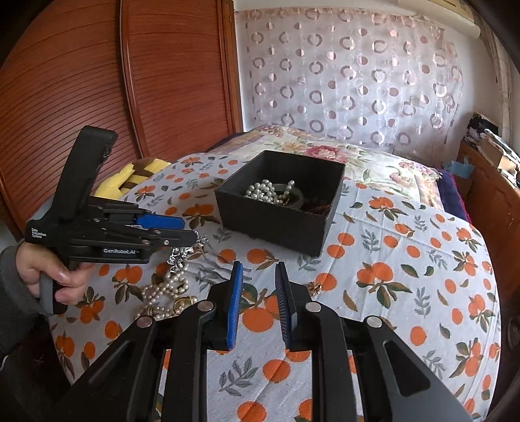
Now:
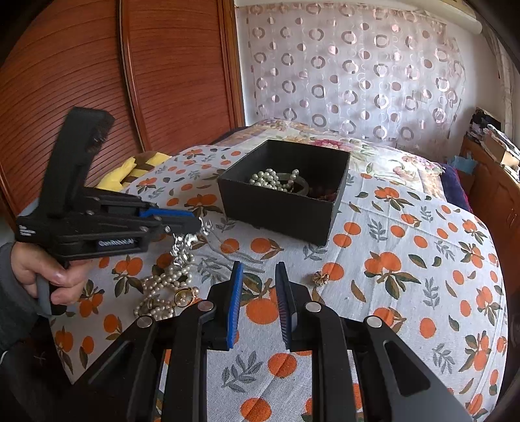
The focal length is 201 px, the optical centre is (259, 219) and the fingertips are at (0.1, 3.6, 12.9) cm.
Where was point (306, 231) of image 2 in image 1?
[301, 243]
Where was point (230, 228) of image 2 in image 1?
[227, 238]
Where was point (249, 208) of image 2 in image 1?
[245, 219]
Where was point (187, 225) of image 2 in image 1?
[184, 238]
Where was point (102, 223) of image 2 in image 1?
[106, 232]
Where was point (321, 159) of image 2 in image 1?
[316, 169]
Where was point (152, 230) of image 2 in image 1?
[152, 243]
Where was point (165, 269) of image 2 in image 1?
[164, 278]
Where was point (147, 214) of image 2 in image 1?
[146, 223]
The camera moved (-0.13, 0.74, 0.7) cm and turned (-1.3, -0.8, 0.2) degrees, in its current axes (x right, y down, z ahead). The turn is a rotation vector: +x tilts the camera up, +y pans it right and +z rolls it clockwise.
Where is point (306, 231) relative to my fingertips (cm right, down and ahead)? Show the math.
In image 1: (301, 243)
Lens distortion: small
Corrected for the turn = (301, 243) rotated by (1.3, 0.8, -0.2) degrees = (304, 238)
Shift in y = 238 - 231 = 7 px, too small to triangulate
Depth: about 19.5 cm
Right of the camera: about 4.8 cm
Down from the camera: about 1.3 cm
Offset = (right, down, depth) - fingertips = (4.8, 1.3, 19.5) - (0.1, 3.6, 12.9) = (4.7, -2.3, 6.6) cm
Between the fingers? no
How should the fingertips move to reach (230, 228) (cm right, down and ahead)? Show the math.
In image 1: (227, 238)
Lens distortion: small
Corrected for the turn = (227, 238) rotated by (1.3, 0.8, -0.2) degrees = (230, 233)
Shift in y = 233 - 228 = 5 px, too small to triangulate
Depth: about 23.2 cm
Right of the camera = (x - centre x) * depth / focal length = (230 - 259) * 23.2 / 201 = -3.3 cm
Down from the camera = (y - centre y) * depth / focal length = (228 - 219) * 23.2 / 201 = 1.0 cm
Offset = (right, down, depth) - fingertips = (-3.3, 1.0, 23.2) - (0.1, 3.6, 12.9) = (-3.4, -2.6, 10.3) cm
Between the fingers? no
